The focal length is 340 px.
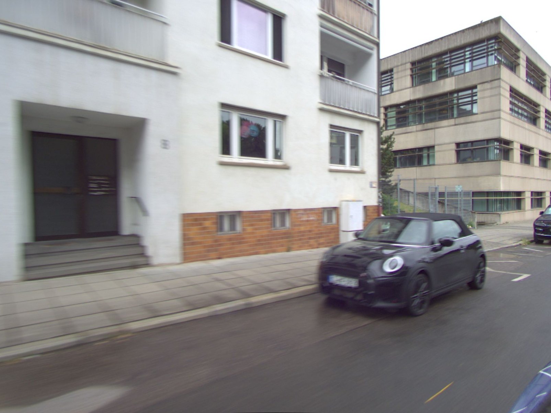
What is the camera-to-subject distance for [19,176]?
21.7ft

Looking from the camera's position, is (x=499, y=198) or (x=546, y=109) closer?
(x=499, y=198)

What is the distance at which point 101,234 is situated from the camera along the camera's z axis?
775 centimetres

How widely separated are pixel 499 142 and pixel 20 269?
31.7 meters

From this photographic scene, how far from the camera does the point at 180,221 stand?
24.7 ft

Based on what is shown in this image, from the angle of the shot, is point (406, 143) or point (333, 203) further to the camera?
point (406, 143)

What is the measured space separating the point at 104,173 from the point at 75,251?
1.89 meters

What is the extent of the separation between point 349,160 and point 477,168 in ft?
69.0

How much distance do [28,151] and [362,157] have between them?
31.4ft

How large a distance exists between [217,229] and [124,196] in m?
2.91

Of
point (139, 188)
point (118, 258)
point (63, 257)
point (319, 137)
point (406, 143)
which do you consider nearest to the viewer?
point (63, 257)

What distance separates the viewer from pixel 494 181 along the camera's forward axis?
91.6 feet

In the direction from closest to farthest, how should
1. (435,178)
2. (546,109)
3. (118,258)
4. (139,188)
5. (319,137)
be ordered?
(118,258) < (139,188) < (319,137) < (435,178) < (546,109)

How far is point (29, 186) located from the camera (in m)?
6.72

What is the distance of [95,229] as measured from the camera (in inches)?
304

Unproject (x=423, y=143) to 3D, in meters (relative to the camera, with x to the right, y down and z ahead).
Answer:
(14.01, -5.77, 32.37)

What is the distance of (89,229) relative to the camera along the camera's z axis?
25.4 feet

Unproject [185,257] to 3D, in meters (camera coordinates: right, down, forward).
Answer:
(-2.01, 1.09, 7.66)

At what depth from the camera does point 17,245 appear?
21.2 ft

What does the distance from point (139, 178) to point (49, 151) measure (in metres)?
1.84

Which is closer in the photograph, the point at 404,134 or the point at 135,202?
the point at 135,202

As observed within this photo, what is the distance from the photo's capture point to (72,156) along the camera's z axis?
738cm

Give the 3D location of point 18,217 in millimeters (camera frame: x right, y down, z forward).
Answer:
(-4266, 174, 5678)
